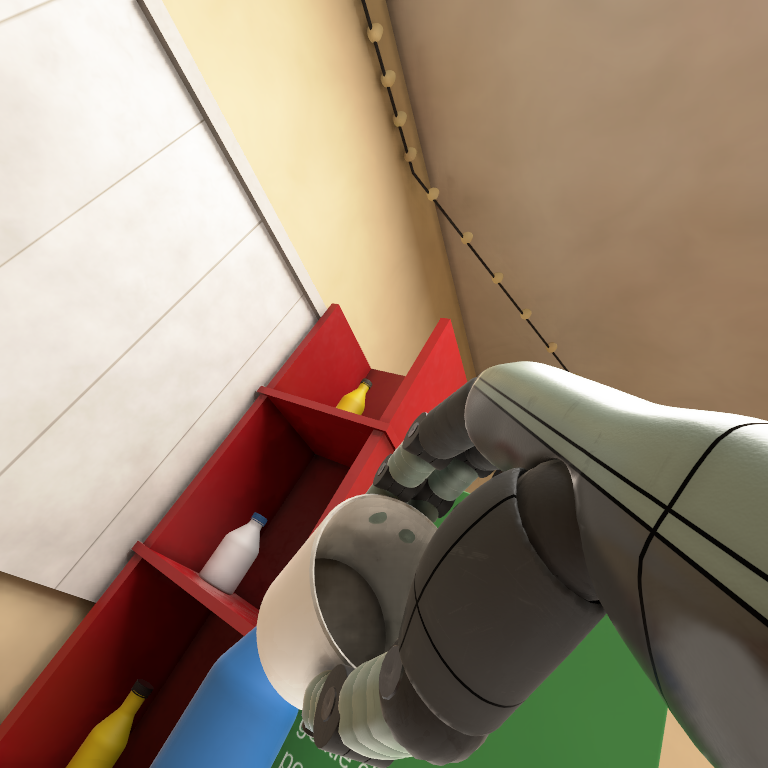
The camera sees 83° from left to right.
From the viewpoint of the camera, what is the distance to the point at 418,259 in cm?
196.2

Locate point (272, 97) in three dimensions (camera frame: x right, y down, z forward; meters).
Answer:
(-0.301, -0.773, 1.166)

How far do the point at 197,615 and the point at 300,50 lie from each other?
160.5 cm

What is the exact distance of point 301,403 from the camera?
1181 millimetres

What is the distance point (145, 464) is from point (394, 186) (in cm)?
132.6

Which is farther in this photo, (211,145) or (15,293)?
(211,145)

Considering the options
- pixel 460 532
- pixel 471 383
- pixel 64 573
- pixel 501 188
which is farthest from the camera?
pixel 501 188

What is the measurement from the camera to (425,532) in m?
0.21

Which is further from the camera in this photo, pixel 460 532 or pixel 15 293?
pixel 15 293

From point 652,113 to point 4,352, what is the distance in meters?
1.80

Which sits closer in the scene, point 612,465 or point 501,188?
point 612,465

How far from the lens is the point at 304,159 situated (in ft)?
4.26

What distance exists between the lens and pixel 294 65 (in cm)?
120.4

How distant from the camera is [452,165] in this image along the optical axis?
1.79 metres

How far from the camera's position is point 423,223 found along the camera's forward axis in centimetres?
193.6

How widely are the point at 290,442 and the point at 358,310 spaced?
1.926 ft

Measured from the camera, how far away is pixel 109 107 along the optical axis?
0.84 m

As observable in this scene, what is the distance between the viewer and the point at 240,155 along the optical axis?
3.498ft

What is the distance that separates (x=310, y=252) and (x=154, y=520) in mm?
896

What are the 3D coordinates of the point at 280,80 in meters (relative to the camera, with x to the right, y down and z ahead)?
(-0.282, -0.826, 1.176)

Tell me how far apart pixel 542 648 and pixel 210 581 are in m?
1.17

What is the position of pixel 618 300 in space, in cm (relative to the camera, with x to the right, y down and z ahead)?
(103.6, -36.9, 190.8)

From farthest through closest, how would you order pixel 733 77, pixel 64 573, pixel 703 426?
pixel 733 77
pixel 64 573
pixel 703 426
